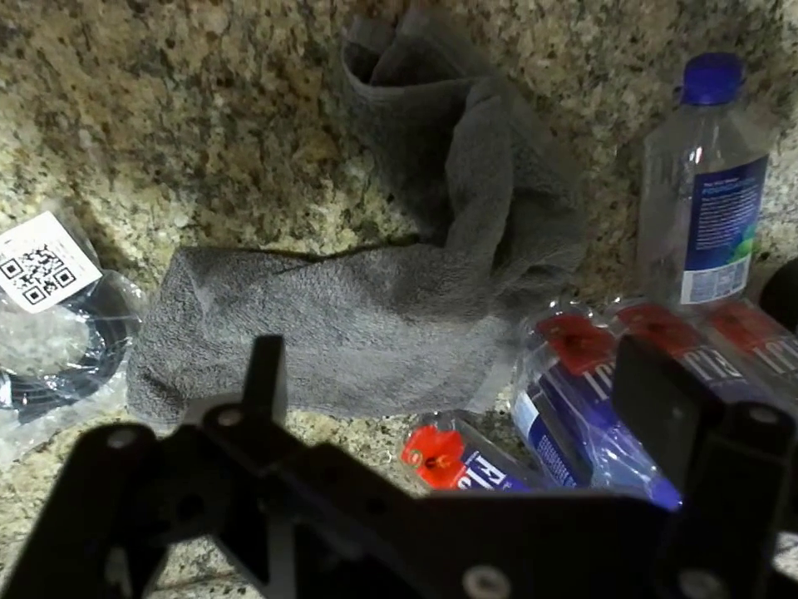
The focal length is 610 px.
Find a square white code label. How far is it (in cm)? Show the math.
Position in the image: (41, 259)
Edges: (16, 227), (62, 302)
Span in the image = √((62 − 16)² + (302 − 227)²) = 88 px
True span ≈ 5.1 cm
Distance = focal length × true span ÷ span in the image = 610 × 5.1 ÷ 88 = 35.4 cm
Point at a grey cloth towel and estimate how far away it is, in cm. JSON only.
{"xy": [337, 332], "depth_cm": 34.9}
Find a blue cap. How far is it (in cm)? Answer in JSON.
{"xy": [712, 81], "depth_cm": 40.2}
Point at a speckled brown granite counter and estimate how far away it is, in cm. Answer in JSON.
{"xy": [203, 133], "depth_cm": 37.5}
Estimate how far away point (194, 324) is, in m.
0.419
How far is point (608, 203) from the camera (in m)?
0.461
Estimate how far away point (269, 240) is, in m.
0.424
